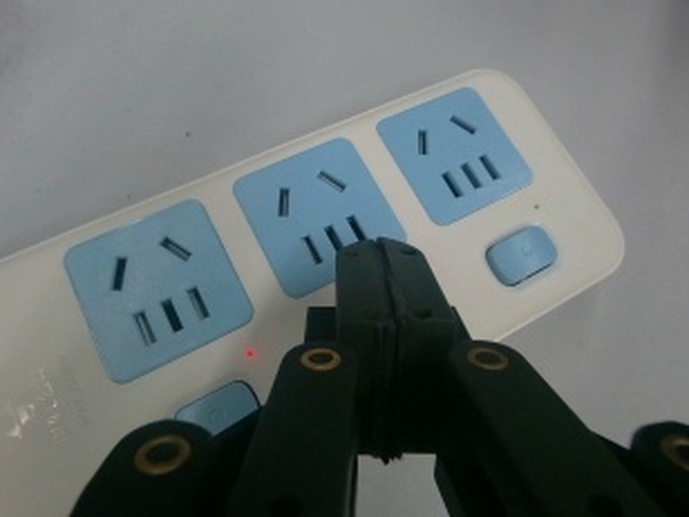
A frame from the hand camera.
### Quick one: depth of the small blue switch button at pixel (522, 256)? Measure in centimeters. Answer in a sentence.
From the viewpoint of this photo, the small blue switch button at pixel (522, 256) is 12.4 cm away.

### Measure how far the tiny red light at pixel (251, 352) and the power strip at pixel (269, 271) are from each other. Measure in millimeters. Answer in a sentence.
Measured in 3D, the distance from the tiny red light at pixel (251, 352) to the power strip at pixel (269, 271) is 19 mm.

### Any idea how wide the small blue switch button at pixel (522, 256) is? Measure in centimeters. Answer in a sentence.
The small blue switch button at pixel (522, 256) is roughly 1.2 cm across.

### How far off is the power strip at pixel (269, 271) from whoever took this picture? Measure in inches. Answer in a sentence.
The power strip at pixel (269, 271) is at a depth of 4.6 in.

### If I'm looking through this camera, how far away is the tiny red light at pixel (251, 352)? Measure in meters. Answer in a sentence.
The camera sees the tiny red light at pixel (251, 352) at a depth of 0.110 m.

